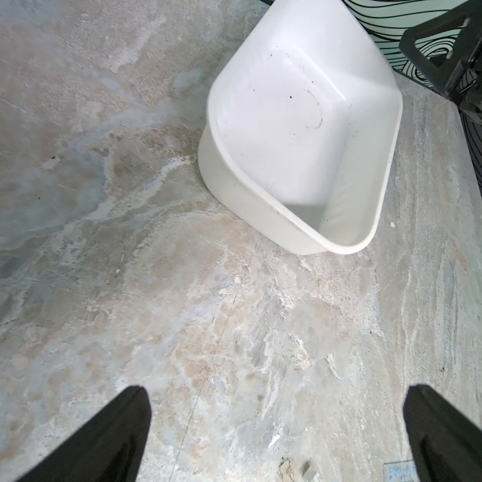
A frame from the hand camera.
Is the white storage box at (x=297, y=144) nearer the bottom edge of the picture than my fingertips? no
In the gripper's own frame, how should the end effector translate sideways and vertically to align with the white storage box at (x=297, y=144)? 0.9 in to the right / 1.8 in up
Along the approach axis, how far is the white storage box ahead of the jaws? 9.8 in
